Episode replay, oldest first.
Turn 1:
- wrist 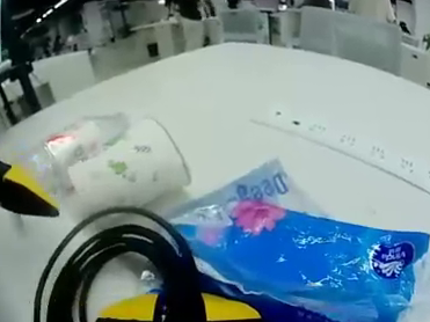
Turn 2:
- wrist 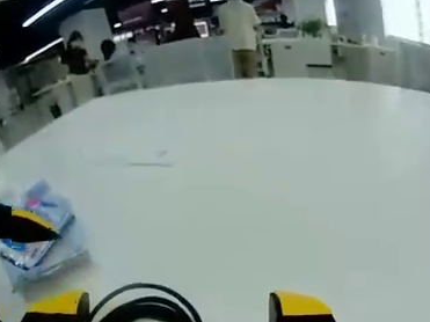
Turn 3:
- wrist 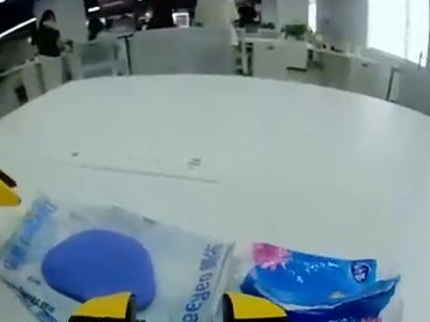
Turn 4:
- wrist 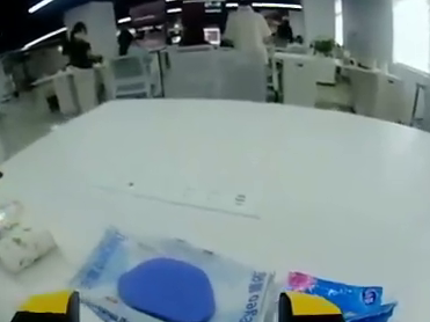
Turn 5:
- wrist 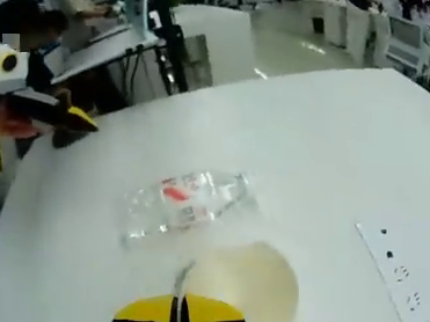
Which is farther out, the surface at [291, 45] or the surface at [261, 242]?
the surface at [291, 45]
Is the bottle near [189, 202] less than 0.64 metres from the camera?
yes
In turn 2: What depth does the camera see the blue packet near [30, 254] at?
about 0.212 metres
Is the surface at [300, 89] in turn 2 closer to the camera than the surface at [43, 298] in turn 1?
no
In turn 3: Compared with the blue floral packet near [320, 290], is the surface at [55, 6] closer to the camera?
no
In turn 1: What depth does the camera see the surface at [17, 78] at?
about 0.493 metres
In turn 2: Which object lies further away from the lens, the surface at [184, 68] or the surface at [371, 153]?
the surface at [184, 68]
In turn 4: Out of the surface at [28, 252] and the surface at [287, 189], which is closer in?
the surface at [28, 252]
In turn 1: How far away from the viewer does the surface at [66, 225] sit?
about 0.182 metres
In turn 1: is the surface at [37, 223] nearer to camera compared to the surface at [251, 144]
yes
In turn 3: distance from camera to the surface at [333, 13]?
about 4.353 metres
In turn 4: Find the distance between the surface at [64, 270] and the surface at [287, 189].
about 0.369 metres
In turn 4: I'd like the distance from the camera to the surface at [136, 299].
about 0.217 metres
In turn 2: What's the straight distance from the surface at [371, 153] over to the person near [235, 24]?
about 2.457 metres
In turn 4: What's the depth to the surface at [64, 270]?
about 0.253 metres
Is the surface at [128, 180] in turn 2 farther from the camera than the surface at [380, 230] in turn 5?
yes
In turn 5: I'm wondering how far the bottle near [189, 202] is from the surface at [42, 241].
about 0.241 metres
